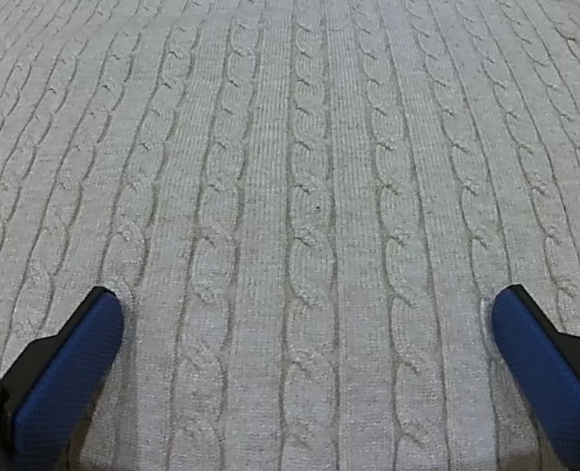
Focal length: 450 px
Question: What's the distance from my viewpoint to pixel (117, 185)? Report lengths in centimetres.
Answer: 13.7 cm.

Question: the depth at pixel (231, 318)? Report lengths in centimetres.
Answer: 11.3 cm.

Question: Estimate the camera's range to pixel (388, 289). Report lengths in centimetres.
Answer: 11.5 cm.

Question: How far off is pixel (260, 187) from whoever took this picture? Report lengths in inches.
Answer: 5.3 in.

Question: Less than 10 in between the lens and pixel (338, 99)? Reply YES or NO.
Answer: YES.

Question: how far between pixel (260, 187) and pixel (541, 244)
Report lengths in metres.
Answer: 0.088 m.

